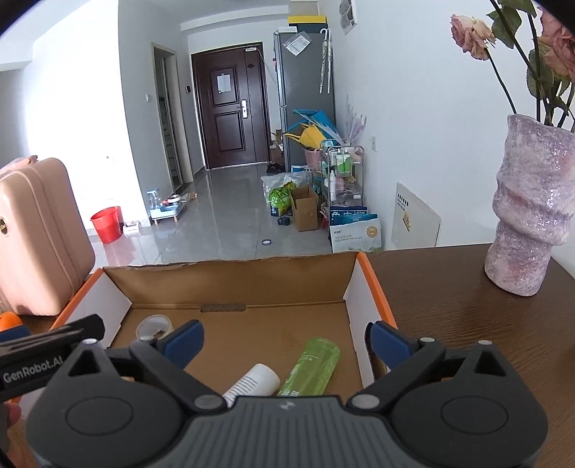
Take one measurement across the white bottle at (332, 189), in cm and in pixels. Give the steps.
Actual size ~ 20.3 cm
Edge pixels: (332, 171), (332, 201)
Size in the image = 201 - 171 = 30 px
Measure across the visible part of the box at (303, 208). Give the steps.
Actual size ~ 18.9 cm
Edge pixels: (292, 210), (317, 207)
Size in the image = sqrt((317 - 292)**2 + (210 - 207)**2) = 25 px
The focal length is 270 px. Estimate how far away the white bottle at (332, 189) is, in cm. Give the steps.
Distance = focal length * actual size / size in the image = 270 * 20.3 / 30 = 182.7 cm
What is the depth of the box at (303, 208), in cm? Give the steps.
Distance = focal length * actual size / size in the image = 270 * 18.9 / 25 = 204.1 cm
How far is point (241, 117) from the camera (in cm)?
385.2
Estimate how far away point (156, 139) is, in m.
2.60
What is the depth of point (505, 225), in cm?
27.6
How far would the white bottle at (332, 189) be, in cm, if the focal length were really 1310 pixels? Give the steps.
Distance = focal length * actual size / size in the image = 1310 * 20.3 / 30 = 886.4 cm
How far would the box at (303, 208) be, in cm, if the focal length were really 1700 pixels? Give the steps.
Distance = focal length * actual size / size in the image = 1700 * 18.9 / 25 = 1285.2 cm
